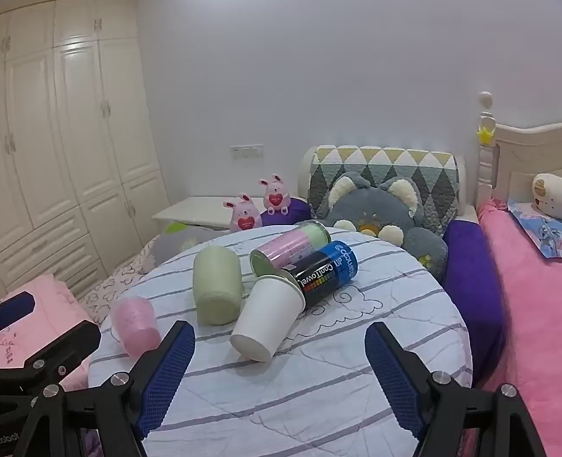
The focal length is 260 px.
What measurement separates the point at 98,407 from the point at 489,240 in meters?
1.02

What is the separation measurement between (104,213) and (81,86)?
0.99 m

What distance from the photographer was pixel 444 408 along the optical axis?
0.05 m

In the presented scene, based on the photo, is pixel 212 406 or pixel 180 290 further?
pixel 180 290

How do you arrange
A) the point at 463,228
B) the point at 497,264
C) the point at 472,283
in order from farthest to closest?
the point at 463,228
the point at 497,264
the point at 472,283

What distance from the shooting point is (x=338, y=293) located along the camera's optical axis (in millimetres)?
368

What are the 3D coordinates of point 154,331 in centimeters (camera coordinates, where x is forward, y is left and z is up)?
(29.0, 16.1, -12.6)

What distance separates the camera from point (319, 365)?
0.26 metres

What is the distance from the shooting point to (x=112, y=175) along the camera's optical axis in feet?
5.46

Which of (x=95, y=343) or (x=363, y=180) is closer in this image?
(x=95, y=343)

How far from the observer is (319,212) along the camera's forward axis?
3.819ft

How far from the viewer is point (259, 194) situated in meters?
1.63

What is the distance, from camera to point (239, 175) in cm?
164.1

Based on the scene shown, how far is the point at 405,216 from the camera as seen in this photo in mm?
884

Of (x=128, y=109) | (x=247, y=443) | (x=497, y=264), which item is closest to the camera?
(x=247, y=443)

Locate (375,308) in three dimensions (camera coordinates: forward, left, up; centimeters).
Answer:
(32.9, -12.8, -10.6)

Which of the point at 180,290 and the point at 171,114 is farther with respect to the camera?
the point at 171,114

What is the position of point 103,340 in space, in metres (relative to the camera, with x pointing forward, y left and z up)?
(0.317, 0.278, -0.166)

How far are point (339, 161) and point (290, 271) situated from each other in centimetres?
90.3

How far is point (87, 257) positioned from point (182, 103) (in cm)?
128.3

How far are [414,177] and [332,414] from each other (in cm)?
97.9

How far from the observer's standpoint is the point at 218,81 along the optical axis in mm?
1417

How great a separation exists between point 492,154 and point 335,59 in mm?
818
